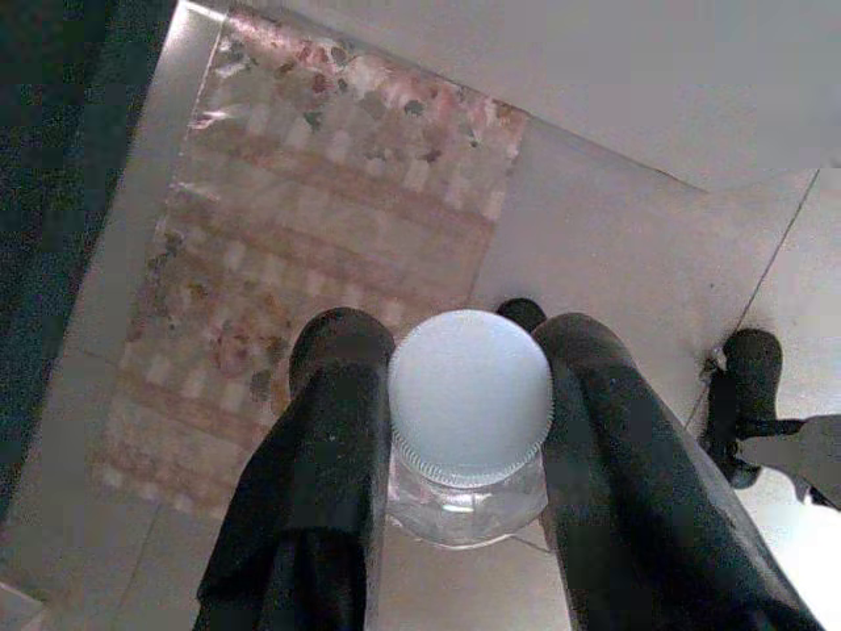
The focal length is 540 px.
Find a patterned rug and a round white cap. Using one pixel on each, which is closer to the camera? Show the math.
Patterned rug: pixel (302, 224), depth ≈ 65.3 cm
Round white cap: pixel (468, 396), depth ≈ 8.4 cm
Depths: 8.4 < 65.3
Closer to the camera: round white cap
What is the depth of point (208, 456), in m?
0.689
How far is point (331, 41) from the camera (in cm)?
62.8
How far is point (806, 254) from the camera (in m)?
0.627
